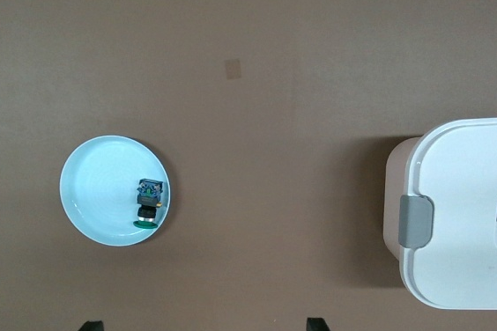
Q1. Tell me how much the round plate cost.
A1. Can't tell from the photo.

Q2. The gripper must shift which way to line up with the box at (464,218), left or right?
A2. right

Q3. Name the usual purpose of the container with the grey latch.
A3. Storing things.

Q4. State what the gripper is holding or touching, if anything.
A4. The gripper doesn't appear to be holding or touching anything.

